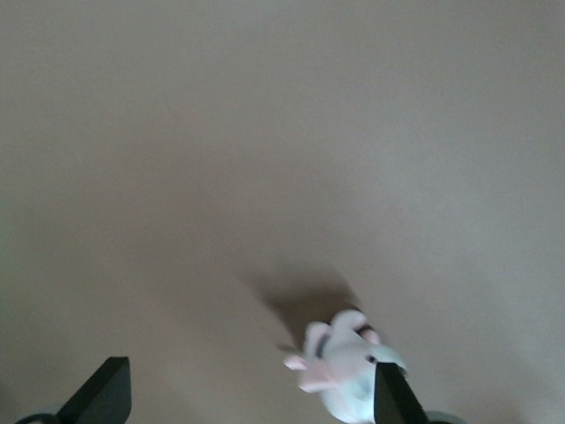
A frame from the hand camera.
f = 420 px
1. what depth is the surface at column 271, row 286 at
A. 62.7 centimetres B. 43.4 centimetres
A
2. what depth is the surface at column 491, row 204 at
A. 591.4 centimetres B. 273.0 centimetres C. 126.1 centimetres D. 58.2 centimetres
D
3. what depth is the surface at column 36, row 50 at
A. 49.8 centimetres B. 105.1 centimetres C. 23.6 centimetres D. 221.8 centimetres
A
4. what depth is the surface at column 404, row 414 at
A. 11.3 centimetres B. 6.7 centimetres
A
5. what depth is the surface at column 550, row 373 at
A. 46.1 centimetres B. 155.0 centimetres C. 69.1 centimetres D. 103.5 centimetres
C
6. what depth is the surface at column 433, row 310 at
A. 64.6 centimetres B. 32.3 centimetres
A
